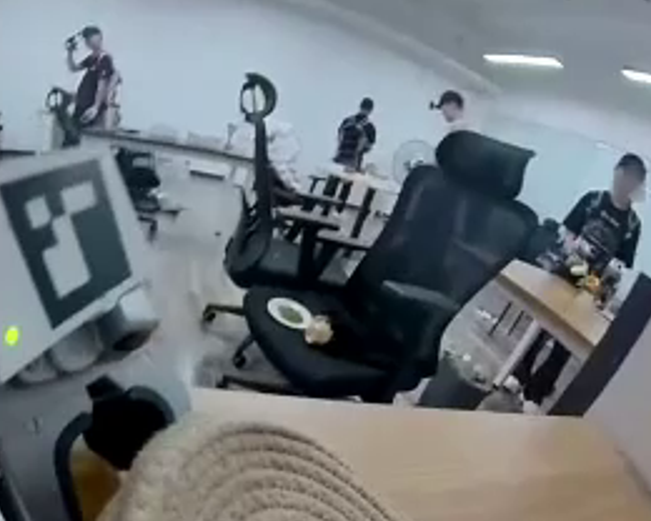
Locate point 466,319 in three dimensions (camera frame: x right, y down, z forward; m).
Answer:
(1.312, 0.492, 3.672)

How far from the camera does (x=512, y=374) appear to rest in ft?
9.16

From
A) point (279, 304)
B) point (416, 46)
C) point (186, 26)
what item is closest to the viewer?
point (279, 304)

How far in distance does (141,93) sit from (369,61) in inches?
136.14

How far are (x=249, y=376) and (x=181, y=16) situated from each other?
17.528ft

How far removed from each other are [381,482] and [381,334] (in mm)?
945

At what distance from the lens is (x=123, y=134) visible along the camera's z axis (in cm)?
240.1

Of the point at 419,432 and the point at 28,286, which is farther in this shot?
the point at 419,432

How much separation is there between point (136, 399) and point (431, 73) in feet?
24.20

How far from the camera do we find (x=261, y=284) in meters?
1.62

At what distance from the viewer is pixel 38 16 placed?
4.01 metres

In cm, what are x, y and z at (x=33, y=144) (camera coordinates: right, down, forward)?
(-396.4, -197.6, 444.2)

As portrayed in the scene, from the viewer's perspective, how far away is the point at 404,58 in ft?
20.74

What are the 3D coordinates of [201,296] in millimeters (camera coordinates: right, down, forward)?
(-738, 206, 2238)

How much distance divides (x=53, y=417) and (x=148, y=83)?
19.567 ft

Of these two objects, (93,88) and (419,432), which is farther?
(93,88)

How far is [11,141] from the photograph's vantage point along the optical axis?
14.068 feet

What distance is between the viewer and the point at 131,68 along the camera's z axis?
4.81m

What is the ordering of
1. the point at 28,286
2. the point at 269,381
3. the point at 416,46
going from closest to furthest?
the point at 28,286, the point at 269,381, the point at 416,46

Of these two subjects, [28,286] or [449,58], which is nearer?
[28,286]

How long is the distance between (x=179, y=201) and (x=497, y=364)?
11.266 ft

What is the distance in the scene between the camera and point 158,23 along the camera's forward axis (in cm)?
478.1

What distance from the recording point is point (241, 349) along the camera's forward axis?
5.770ft
